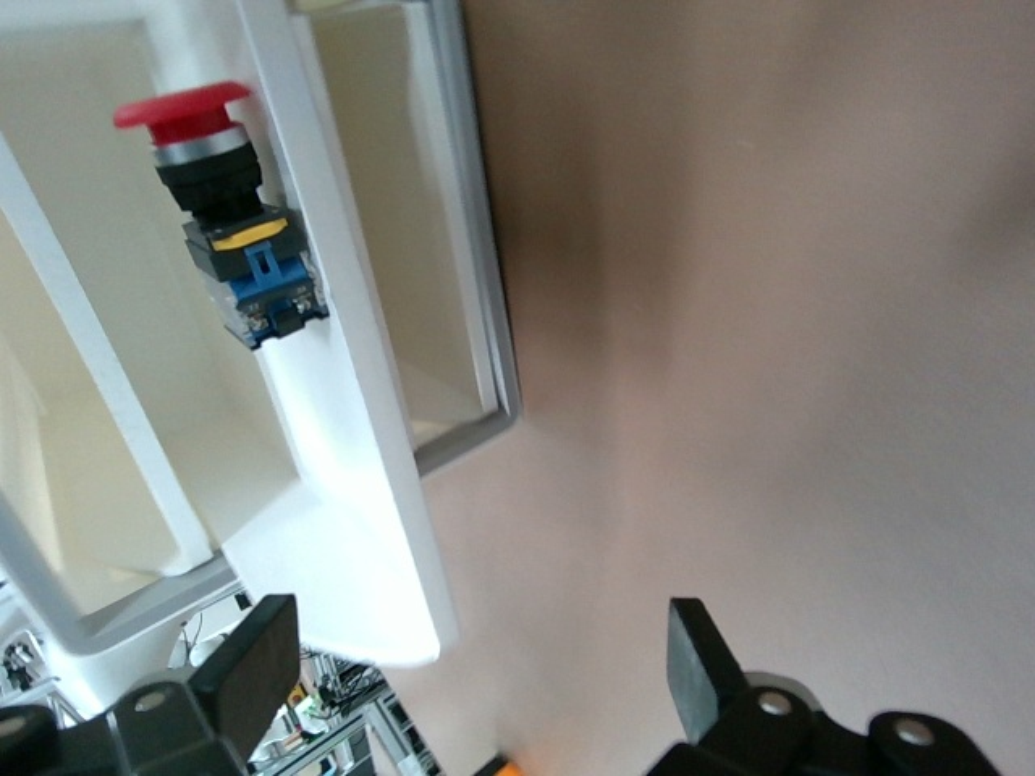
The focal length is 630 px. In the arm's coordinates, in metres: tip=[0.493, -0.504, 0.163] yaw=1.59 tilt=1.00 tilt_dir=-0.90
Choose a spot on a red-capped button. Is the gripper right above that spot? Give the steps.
Red-capped button: at (191, 113)
Spot straight below the gripper: (819, 388)
Error right in the image ~ -0.135 m
Error up in the image ~ 0.108 m
Image right, in the arm's axes = (cos(yaw), sin(yaw)) = (cos(1.59), sin(1.59)) = (-0.019, 1.000)
Image up, in the arm's axes = (-sin(yaw), cos(yaw)) = (-1.000, -0.019)
Move = error right * image right + error up * image up = -0.135 * (-0.019, 1.000) + 0.108 * (-1.000, -0.019) = (-0.105, -0.137) m
Goal = tip + move = (0.493, -0.504) + (-0.105, -0.137) = (0.388, -0.641) m
Distance to move = sqrt((-0.105)**2 + (-0.137)**2) = 0.173 m
Lined up (within 0.02 m)? 0.173 >= 0.02, so no
